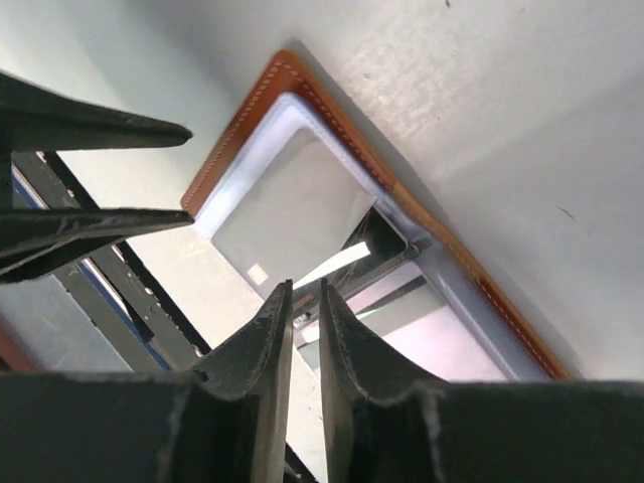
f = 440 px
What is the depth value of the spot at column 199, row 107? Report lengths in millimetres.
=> 178 mm from the camera.
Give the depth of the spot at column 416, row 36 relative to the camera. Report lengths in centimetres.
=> Roughly 12.0 cm.
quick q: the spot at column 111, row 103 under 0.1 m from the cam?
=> nope
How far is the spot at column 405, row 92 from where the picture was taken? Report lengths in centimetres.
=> Estimated at 13.0 cm.
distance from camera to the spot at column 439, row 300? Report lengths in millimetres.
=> Roughly 149 mm.
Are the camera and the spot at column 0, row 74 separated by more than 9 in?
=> nope
